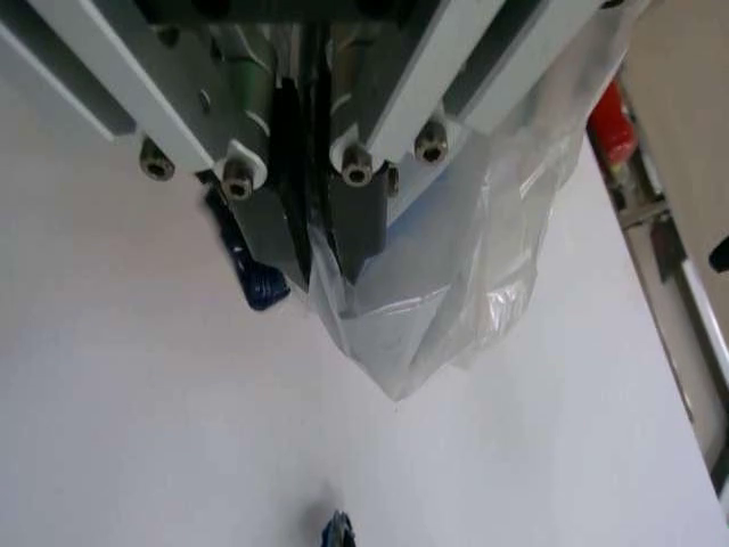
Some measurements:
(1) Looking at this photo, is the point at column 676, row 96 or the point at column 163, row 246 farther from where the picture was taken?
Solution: Of the two, the point at column 676, row 96 and the point at column 163, row 246, the farther is the point at column 676, row 96.
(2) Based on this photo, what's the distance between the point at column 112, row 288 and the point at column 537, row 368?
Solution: The point at column 112, row 288 and the point at column 537, row 368 sit about 0.572 m from each other.
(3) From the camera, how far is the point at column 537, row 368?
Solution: From where the picture was taken, the point at column 537, row 368 is about 0.588 m away.
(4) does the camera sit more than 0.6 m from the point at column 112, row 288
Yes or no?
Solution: no
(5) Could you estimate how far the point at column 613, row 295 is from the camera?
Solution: In this image, the depth of the point at column 613, row 295 is roughly 0.736 m.
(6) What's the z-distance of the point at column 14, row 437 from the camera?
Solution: In this image, the depth of the point at column 14, row 437 is roughly 0.288 m.
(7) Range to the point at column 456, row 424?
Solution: The distance from the camera to the point at column 456, row 424 is 0.492 m.
